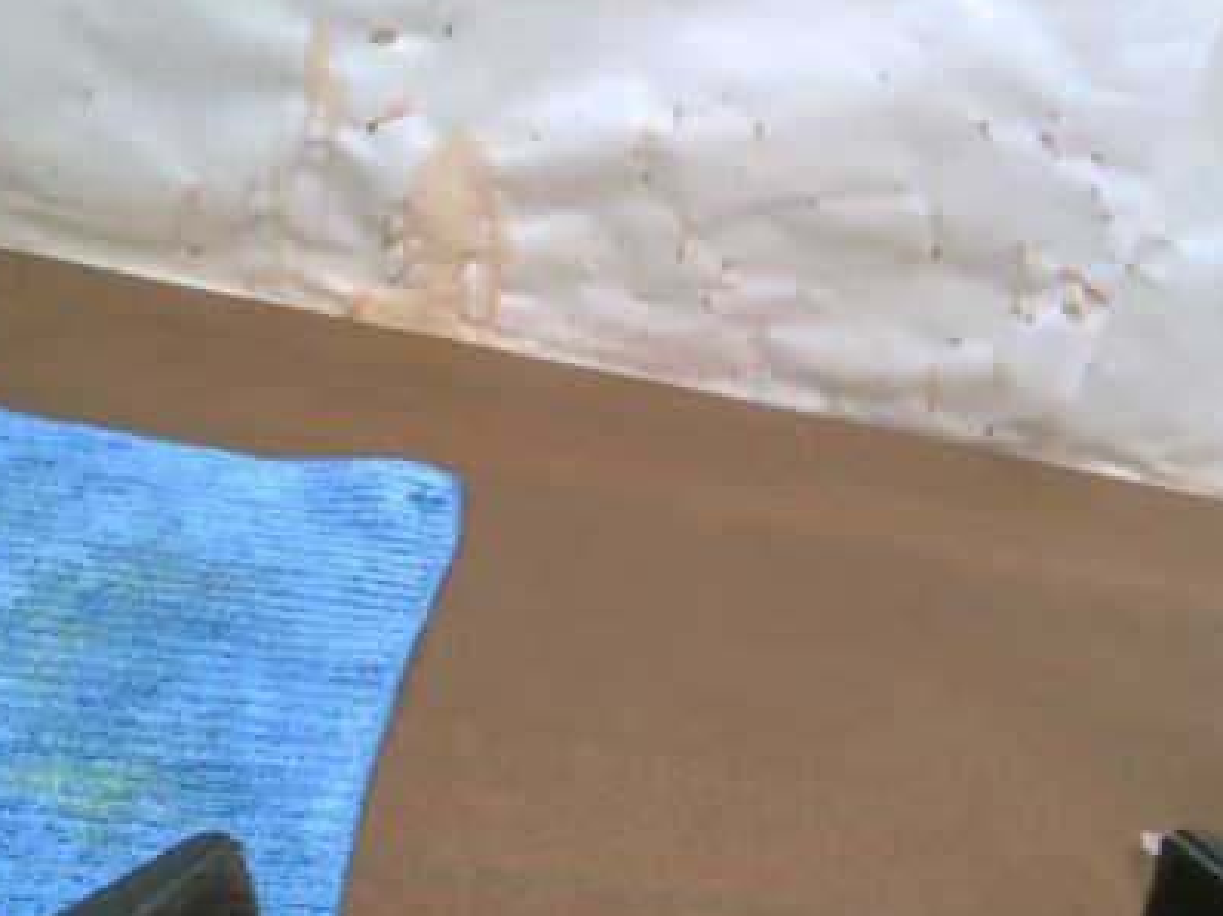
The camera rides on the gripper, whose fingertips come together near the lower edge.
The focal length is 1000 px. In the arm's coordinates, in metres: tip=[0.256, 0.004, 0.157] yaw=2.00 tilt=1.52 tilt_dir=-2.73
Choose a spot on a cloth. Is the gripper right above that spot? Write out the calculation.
Cloth: pixel (66, 625)
Spot straight below the gripper: below the picture
Gap right in the picture ≈ -0.188 m
Gap up in the picture ≈ 0.196 m
Picture right, in the arm's axes = (cos(yaw), sin(yaw)) = (cos(2.00), sin(2.00)) = (-0.416, 0.909)
Picture up, in the arm's axes = (-sin(yaw), cos(yaw)) = (-0.909, -0.416)
Move = gap right × picture right + gap up × picture up = -0.188 × (-0.416, 0.909) + 0.196 × (-0.909, -0.416) = (-0.100, -0.252) m
Goal = tip + move = (0.256, 0.004) + (-0.100, -0.252) = (0.156, -0.248) m
Length of the move = √((-0.100)² + (-0.252)²) = 0.271 m
Lined up (within 0.02 m)? 0.271 ≥ 0.02, so no
